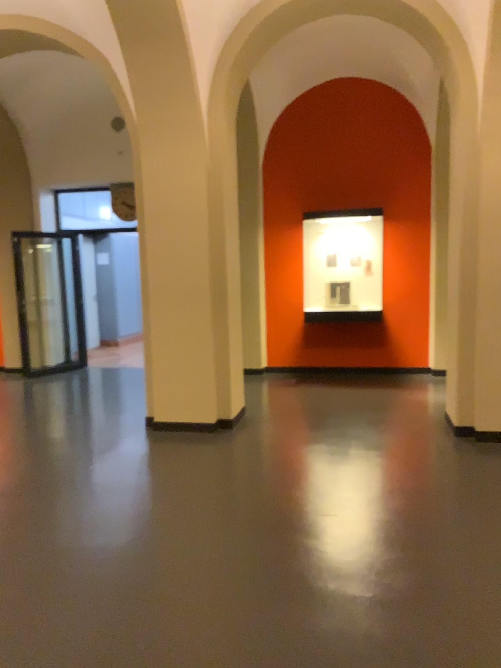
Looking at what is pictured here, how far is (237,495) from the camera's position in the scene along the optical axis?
3.55m

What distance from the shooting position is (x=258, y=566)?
2719 mm

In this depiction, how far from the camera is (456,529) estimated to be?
305cm

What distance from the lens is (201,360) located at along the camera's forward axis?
4.95 metres

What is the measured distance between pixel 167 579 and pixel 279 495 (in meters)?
1.08

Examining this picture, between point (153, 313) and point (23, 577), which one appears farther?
point (153, 313)

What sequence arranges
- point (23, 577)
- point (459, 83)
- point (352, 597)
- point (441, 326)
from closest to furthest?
point (352, 597) → point (23, 577) → point (459, 83) → point (441, 326)

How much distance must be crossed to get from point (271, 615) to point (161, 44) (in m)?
3.92

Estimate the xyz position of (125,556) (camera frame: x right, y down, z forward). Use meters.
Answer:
(-0.63, 1.16, 2.85)

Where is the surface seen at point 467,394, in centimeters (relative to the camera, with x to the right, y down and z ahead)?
(177, 55, 457)

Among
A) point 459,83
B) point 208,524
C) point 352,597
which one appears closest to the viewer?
point 352,597

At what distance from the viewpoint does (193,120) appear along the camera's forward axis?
461cm

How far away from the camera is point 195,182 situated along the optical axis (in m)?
4.77

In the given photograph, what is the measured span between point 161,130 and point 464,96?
2.37 meters

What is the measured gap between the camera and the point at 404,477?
148 inches

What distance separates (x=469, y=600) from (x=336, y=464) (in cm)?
166

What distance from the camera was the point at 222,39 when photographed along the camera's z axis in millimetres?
4438

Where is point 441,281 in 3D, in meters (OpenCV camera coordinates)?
(1.57, -0.37, 4.61)

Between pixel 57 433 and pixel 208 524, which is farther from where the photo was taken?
pixel 57 433

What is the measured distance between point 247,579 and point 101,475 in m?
1.71

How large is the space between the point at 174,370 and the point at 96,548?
2.13m

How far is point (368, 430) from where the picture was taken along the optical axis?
4746 millimetres

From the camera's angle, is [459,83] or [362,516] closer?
[362,516]
